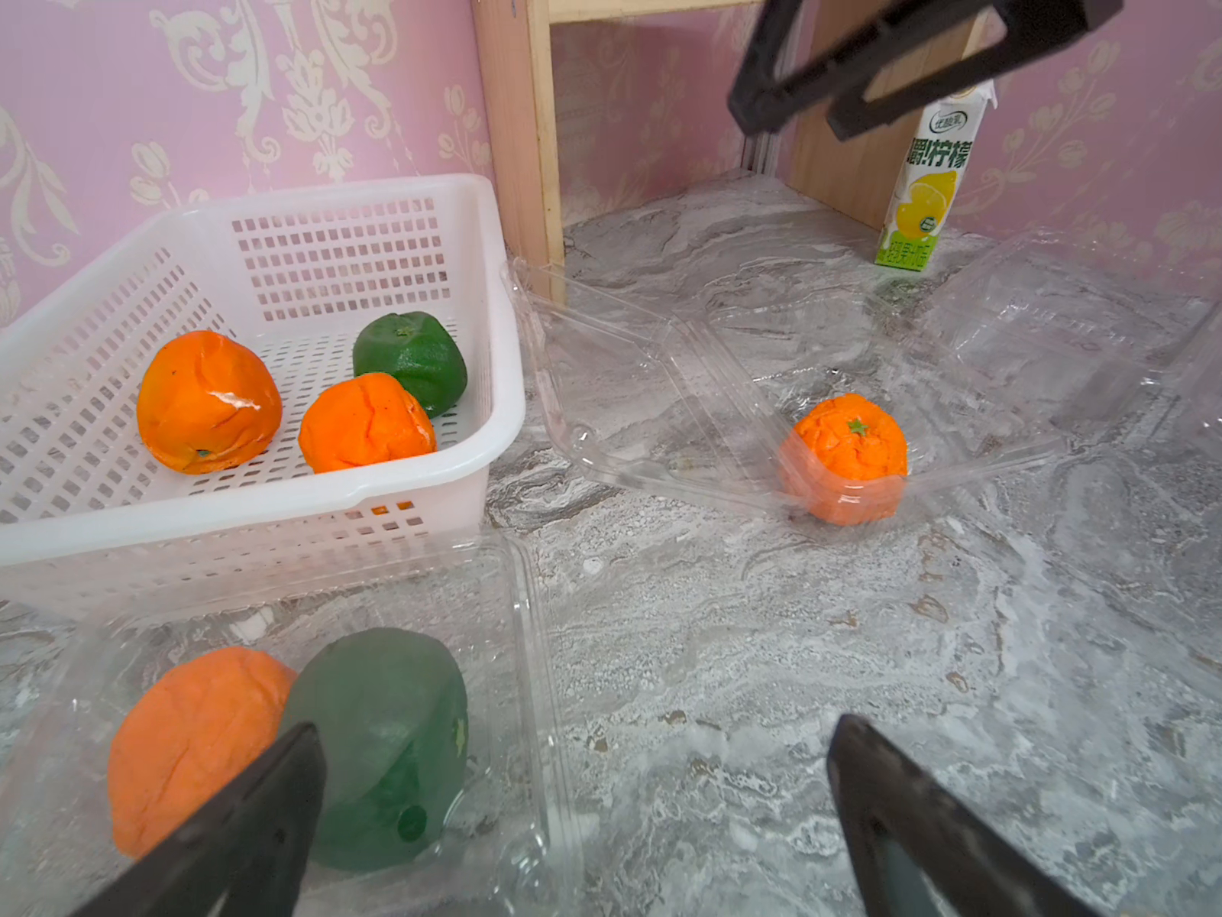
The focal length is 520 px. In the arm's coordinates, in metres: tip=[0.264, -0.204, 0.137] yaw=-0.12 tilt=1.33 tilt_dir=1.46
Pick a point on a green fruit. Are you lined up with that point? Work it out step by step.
Green fruit: pixel (382, 738)
Going straight down, the gripper lands at: (591, 903)
Error right in the picture ≈ -0.065 m
Error up in the picture ≈ 0.029 m
Picture right, in the arm's axes = (cos(yaw), sin(yaw)) = (cos(-0.12), sin(-0.12)) = (0.993, -0.120)
Picture up, in the arm's axes = (-sin(yaw), cos(yaw)) = (0.120, 0.993)
Move = error right × picture right + error up × picture up = -0.065 × (0.993, -0.120) + 0.029 × (0.120, 0.993) = (-0.061, 0.037) m
Goal = tip + move = (0.264, -0.204) + (-0.061, 0.037) = (0.203, -0.167) m
Length of the move = √((-0.061)² + 0.037²) = 0.071 m
Lined up (within 0.02 m)? 0.071 ≥ 0.02, so no
